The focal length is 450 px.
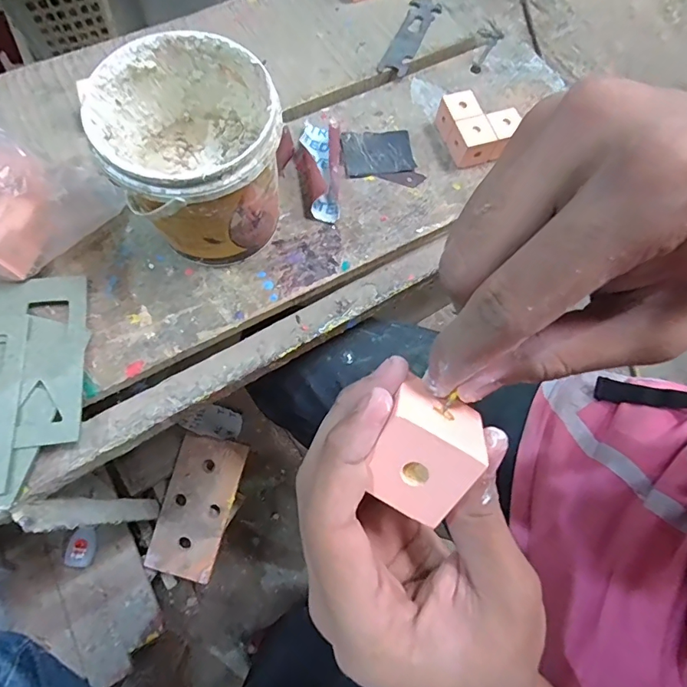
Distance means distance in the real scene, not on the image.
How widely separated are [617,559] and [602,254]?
0.988ft

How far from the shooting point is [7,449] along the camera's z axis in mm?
328

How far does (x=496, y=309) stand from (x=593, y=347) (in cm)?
3.6

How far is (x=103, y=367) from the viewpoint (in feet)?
1.182

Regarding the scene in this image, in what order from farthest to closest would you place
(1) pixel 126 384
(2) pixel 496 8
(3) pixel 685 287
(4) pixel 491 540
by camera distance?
(2) pixel 496 8 → (1) pixel 126 384 → (4) pixel 491 540 → (3) pixel 685 287

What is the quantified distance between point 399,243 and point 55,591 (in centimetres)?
64.2

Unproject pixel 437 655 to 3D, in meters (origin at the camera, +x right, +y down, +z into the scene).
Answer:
(0.028, 0.093, 0.134)

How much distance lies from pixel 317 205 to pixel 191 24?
11.06 inches

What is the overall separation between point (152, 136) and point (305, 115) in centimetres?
16.6

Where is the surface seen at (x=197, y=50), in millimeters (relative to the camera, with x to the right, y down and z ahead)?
(-104, -208, 318)

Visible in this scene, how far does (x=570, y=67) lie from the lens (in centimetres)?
148.7

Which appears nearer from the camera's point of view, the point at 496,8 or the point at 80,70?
the point at 80,70

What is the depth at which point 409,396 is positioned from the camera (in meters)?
0.140

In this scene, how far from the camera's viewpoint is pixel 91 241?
1.294 feet

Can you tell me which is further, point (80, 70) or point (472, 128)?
point (80, 70)

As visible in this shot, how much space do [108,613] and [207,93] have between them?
0.637 metres

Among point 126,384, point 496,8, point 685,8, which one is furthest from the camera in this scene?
point 685,8

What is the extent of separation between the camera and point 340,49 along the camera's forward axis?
0.484 meters

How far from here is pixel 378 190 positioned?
427 millimetres

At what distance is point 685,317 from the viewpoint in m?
0.120

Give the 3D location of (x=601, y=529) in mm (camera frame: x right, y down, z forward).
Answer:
(189, 137, 329)

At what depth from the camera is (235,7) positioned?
0.509 meters
